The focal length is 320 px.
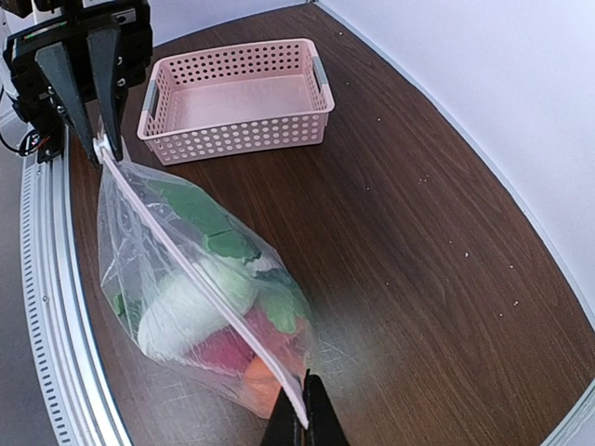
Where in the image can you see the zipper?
[200, 280]

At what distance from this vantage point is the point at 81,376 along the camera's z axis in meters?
0.331

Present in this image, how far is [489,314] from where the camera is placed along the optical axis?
385mm

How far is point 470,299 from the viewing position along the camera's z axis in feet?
1.298

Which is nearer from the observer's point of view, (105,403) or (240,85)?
(105,403)

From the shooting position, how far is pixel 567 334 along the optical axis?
36.4 cm

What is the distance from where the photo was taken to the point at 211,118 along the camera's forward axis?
0.532 meters

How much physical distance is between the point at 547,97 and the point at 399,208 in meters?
0.307

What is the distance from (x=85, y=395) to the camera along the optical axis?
320 millimetres

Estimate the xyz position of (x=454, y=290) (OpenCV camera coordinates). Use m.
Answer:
(0.214, 0.098, 0.402)

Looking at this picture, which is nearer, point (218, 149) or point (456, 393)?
point (456, 393)

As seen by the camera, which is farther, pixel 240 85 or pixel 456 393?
pixel 240 85

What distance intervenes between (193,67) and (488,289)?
63.4cm

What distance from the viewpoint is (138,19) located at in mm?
159

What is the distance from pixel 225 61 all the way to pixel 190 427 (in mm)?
599

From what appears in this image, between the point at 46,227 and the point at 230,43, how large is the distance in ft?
1.832

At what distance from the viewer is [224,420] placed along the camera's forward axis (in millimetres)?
325

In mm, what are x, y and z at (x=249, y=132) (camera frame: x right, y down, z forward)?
(-78, -131, 451)
